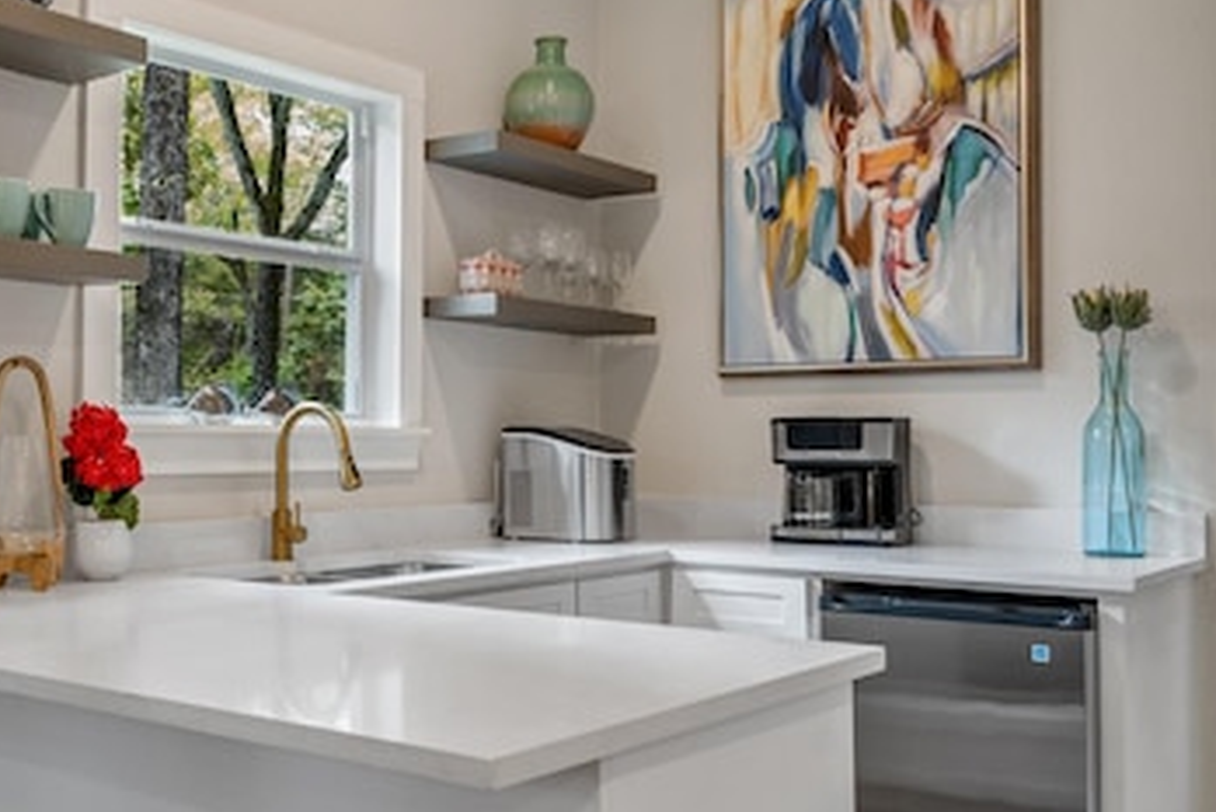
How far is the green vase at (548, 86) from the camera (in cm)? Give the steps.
Endpoints: (549, 34), (549, 144)
Actual size: about 29.5 cm
Apparent size = 144 - 34 = 110 px
Focal length: about 1420 px
Depth = focal length * actual size / apparent size = 1420 * 29.5 / 110 = 380.8 cm
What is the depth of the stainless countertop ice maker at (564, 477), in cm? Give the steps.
Endpoints: (495, 483), (635, 483)
Actual size: about 36.7 cm
Apparent size = 635 - 495 = 140 px
Depth = focal length * actual size / apparent size = 1420 * 36.7 / 140 = 372.2 cm
